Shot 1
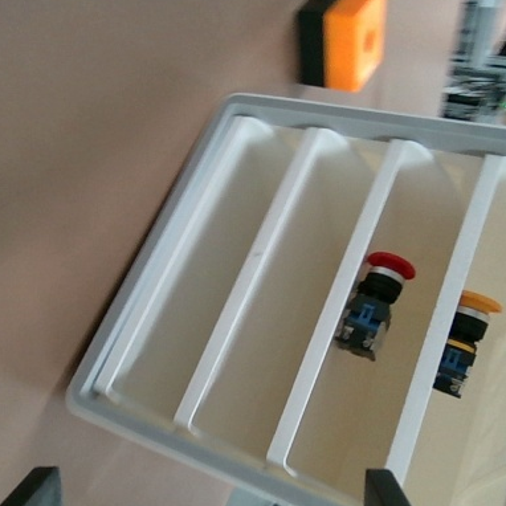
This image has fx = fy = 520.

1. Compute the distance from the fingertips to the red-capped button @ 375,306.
24.5 centimetres
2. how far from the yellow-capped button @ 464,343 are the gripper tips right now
26.9 centimetres
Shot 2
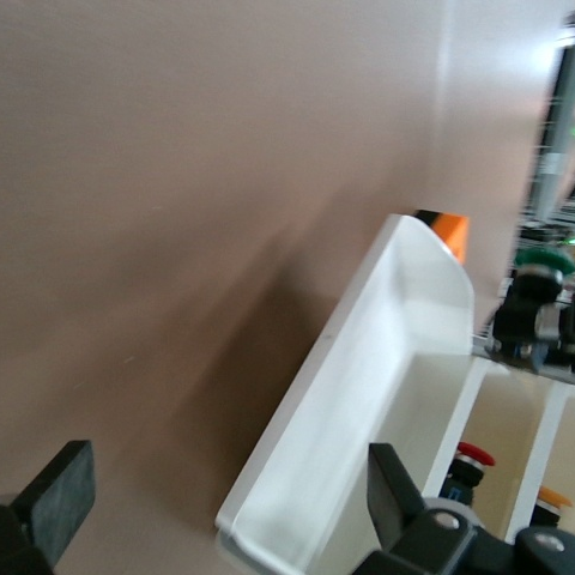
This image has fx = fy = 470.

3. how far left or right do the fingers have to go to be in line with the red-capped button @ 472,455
right by 21.1 centimetres
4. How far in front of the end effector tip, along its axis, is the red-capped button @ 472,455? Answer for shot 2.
26.4 centimetres
